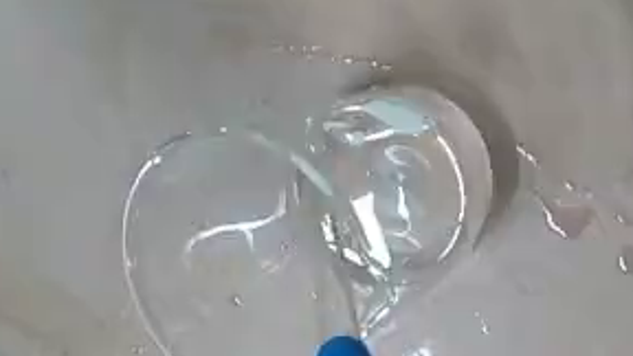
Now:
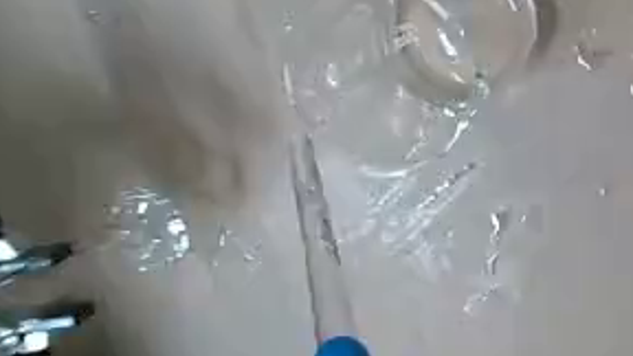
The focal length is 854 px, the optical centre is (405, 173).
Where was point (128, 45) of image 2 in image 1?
[11, 198]
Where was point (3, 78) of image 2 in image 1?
out of view
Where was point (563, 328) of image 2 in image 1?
out of view
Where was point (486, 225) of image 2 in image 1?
out of view
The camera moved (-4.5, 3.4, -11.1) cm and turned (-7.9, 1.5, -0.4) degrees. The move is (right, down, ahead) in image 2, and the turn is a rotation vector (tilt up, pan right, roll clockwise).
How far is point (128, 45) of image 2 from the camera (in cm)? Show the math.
Match in image 1: (11, 198)
Lens distortion: small
Without the rotation = (11, 198) rotated by (7.9, -1.5, 0.4) degrees = (-19, 77)
Shift in x = -19 - 128 = -147 px
Pixels from centre = -19 - 405 = -424 px
Depth = (focal length · move right - pixels from centre · move ahead) / shift = (854 · (-4.5) - (-424) · (-11.1)) / (-147) = (-3843 - 4706.4) / (-147) = -8549.4 / (-147) = 58.2 cm
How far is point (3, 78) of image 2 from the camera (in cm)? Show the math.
Match in image 1: out of view, so can't triangulate
Depth by eye ≈ 63.6 cm
